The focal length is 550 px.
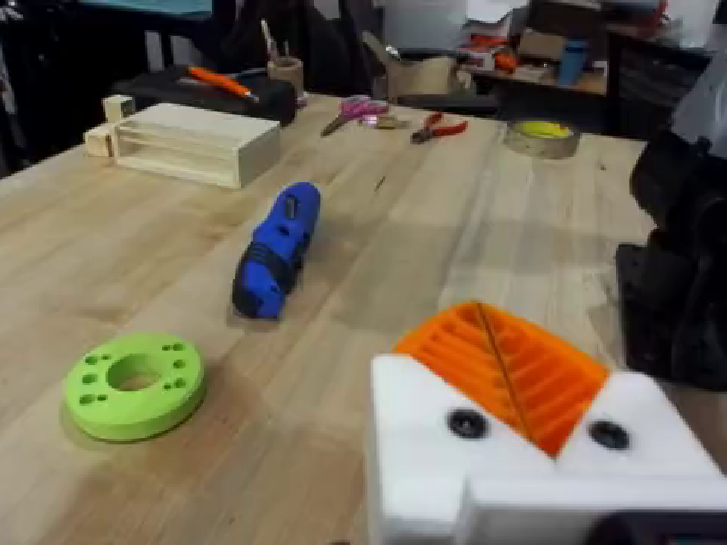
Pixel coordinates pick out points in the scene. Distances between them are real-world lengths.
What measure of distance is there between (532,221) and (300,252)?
279mm

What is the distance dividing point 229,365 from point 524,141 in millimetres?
585

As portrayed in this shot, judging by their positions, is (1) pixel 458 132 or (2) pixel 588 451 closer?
(2) pixel 588 451

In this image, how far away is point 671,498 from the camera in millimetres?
83

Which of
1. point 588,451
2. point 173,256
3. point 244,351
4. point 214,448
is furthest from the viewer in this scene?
point 173,256

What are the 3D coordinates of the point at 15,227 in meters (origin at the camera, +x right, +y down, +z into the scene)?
(-0.357, -0.046, 0.555)

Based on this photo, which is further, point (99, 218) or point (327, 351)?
point (99, 218)

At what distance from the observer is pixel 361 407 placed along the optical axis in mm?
376

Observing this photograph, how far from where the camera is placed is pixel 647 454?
105 millimetres

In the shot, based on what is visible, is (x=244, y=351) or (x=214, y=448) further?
(x=244, y=351)

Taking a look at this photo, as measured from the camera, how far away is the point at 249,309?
439 millimetres

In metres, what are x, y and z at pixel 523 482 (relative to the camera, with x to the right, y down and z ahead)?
(0.024, 0.032, 0.084)

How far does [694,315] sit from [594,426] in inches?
14.82

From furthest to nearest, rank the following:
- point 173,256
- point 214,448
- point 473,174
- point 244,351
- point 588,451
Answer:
point 473,174 > point 173,256 > point 244,351 > point 214,448 > point 588,451

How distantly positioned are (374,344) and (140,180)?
1.317 ft

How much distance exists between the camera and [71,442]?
336 mm

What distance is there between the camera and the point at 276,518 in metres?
0.303

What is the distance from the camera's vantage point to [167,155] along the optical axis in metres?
0.690

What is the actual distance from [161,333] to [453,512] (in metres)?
0.379

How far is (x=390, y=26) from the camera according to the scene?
192.6cm

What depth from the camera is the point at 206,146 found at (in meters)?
0.660

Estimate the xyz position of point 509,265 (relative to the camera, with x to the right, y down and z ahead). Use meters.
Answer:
(0.143, -0.007, 0.547)

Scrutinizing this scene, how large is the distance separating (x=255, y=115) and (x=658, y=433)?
0.734 metres
